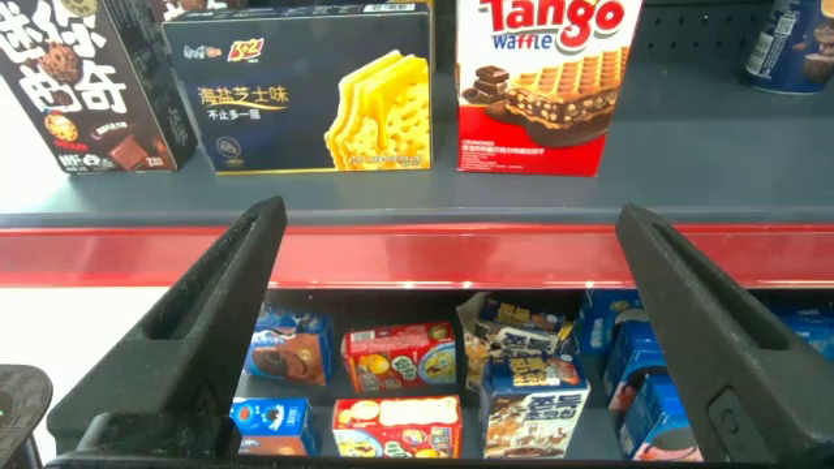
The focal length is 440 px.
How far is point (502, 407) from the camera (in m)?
0.477
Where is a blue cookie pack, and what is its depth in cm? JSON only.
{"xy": [274, 421], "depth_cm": 50.8}
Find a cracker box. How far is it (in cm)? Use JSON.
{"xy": [409, 427], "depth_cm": 50.8}
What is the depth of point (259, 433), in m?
0.498
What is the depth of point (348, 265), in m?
0.278
